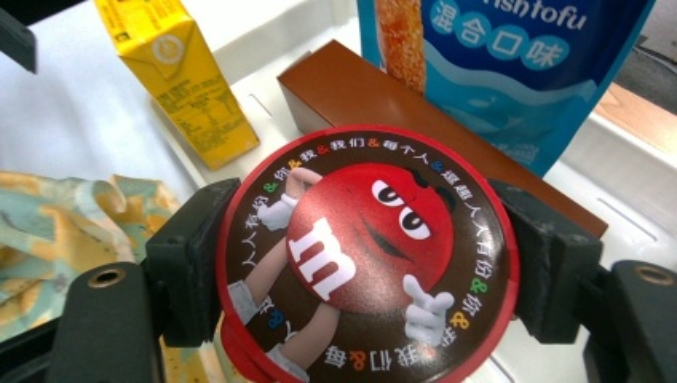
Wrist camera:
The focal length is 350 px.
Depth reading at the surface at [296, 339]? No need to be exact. 7 cm
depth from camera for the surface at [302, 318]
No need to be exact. 7 cm
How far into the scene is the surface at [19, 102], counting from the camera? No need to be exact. 33 cm
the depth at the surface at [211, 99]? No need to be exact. 21 cm
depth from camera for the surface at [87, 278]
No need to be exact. 6 cm
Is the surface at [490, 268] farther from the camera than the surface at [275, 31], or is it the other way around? The surface at [275, 31]
